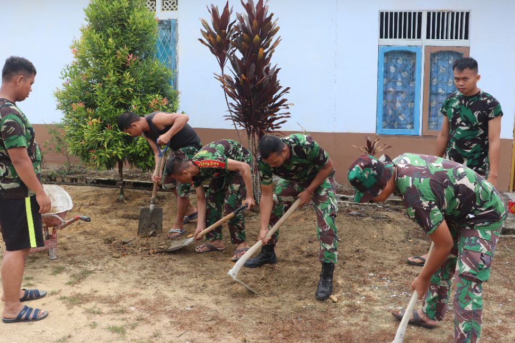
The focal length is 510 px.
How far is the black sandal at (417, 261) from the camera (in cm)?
475.0
